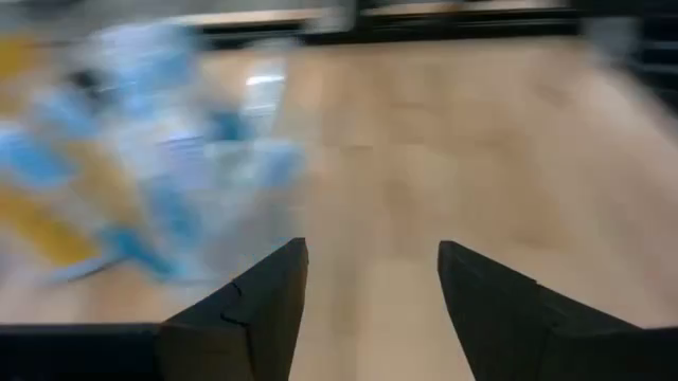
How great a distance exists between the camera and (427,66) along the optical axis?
536 millimetres

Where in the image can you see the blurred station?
[159, 181]

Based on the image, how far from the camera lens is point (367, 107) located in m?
0.467

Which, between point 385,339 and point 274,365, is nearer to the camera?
point 274,365

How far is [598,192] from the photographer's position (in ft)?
1.101

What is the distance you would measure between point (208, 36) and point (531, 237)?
0.608 meters

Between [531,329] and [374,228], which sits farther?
[374,228]

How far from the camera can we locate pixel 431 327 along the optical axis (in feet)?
0.840

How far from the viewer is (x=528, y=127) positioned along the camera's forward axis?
0.414m

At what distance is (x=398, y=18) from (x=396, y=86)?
0.168 meters

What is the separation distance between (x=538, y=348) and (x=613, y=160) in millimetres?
403

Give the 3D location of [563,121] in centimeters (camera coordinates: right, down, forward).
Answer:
(27.1, -8.9, 41.7)

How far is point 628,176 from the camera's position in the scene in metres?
0.347

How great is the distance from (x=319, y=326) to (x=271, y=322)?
20.7 centimetres

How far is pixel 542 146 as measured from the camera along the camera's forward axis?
1.269 ft

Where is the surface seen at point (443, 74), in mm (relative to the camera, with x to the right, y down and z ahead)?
(152, -180, 515)

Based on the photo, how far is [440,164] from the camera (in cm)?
37.9

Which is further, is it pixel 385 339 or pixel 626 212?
pixel 626 212
